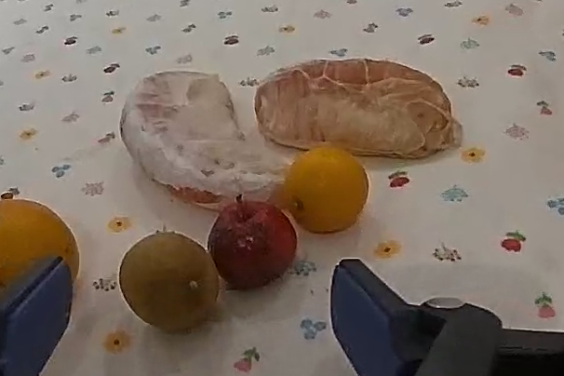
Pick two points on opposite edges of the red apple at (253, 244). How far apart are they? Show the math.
Actual size ≈ 2.5 cm
Edge pixels: (232, 202), (272, 281)
Size in the image = sqrt((272 - 232)^2 + (281 - 202)^2) = 89 px
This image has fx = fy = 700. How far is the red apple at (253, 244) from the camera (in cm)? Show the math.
Distance from the camera = focal length * actual size / size in the image = 700 * 2.5 / 89 = 19.7 cm
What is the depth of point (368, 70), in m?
0.24
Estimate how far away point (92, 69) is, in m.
0.33
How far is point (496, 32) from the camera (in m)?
0.27
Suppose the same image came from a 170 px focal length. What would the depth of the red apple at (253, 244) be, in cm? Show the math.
Distance from the camera = focal length * actual size / size in the image = 170 * 2.5 / 89 = 4.8 cm
